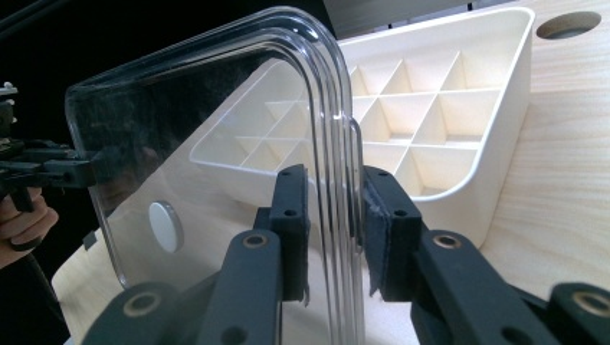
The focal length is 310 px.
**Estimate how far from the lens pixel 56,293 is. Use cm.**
About 44.6cm.

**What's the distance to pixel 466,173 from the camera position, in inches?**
About 8.5in.

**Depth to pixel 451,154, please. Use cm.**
About 21.2cm.

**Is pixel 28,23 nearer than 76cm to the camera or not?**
No.

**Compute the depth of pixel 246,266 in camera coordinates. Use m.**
About 0.060m.

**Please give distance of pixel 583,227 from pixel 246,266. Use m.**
About 0.217m.

